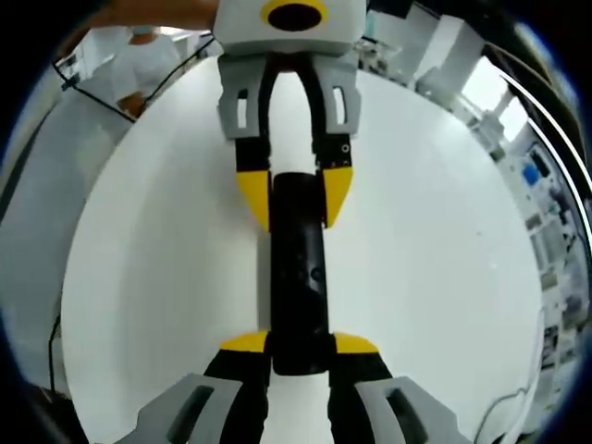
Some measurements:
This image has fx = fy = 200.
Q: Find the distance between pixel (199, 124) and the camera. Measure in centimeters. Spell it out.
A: twenty-two centimetres
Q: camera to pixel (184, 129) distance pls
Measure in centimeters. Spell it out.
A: twenty-one centimetres
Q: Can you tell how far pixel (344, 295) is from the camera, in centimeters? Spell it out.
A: fifteen centimetres
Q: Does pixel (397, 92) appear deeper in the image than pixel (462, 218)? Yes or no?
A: yes
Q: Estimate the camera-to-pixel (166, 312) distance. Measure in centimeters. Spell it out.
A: twelve centimetres
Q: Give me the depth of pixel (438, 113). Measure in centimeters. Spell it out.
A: forty-nine centimetres
